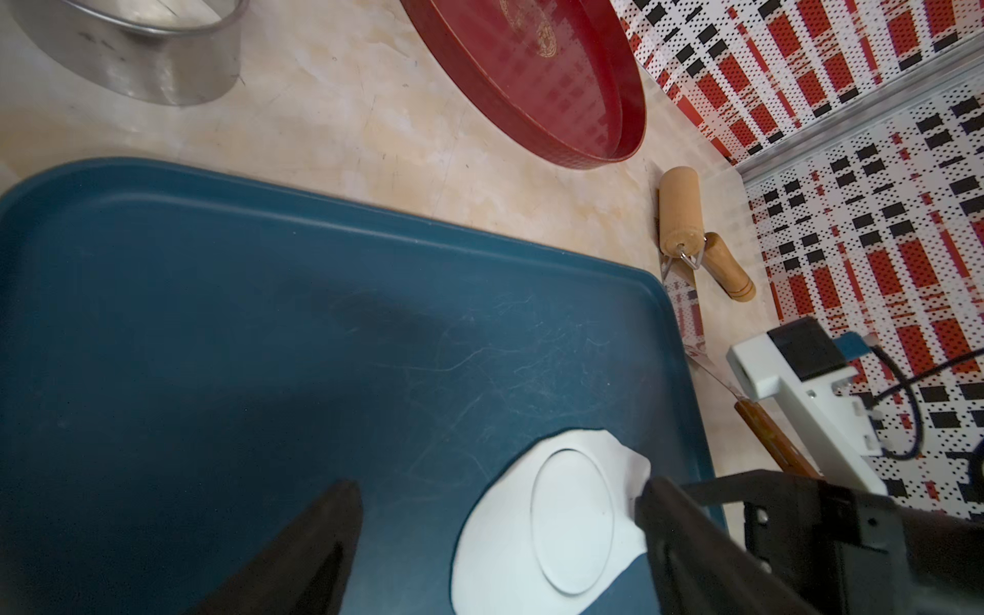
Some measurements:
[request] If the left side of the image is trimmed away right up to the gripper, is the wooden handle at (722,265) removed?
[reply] No.
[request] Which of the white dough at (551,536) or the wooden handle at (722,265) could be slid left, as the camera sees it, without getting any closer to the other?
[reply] The white dough.
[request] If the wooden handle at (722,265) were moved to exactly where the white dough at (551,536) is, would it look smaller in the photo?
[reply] No.
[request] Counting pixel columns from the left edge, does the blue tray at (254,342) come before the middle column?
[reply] Yes.
